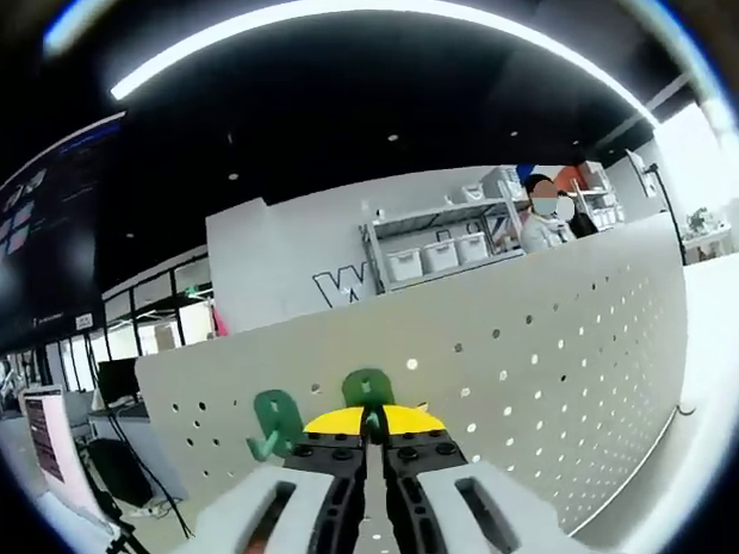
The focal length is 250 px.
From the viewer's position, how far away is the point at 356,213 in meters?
2.808

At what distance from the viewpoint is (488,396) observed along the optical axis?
121mm

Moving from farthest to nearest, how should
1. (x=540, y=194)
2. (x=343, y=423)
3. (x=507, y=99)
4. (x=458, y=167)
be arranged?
(x=458, y=167) → (x=507, y=99) → (x=540, y=194) → (x=343, y=423)

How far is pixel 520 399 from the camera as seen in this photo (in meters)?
0.121

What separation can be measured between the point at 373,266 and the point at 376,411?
2.615 metres

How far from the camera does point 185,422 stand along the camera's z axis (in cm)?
11.0

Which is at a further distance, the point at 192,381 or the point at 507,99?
the point at 507,99

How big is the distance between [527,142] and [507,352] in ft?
12.241

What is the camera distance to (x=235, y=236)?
2545mm

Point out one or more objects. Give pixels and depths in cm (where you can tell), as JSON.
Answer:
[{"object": "black ceiling", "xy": [343, 101], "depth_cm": 173.5}, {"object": "large dark screen", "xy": [45, 232]}, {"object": "grey partition wall", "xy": [284, 250], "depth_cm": 266.6}, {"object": "long curved light strip", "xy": [379, 4]}]

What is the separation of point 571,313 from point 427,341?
0.358ft

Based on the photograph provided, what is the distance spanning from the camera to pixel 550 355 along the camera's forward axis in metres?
0.126

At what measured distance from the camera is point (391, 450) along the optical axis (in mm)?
65

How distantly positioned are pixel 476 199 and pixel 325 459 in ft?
8.792

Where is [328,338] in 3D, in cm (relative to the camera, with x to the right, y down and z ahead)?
(-2.1, 3.1, 12.2)

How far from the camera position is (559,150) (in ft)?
9.161

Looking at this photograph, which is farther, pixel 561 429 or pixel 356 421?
pixel 561 429

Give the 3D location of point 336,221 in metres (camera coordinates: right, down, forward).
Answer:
(-0.368, -0.631, 2.782)
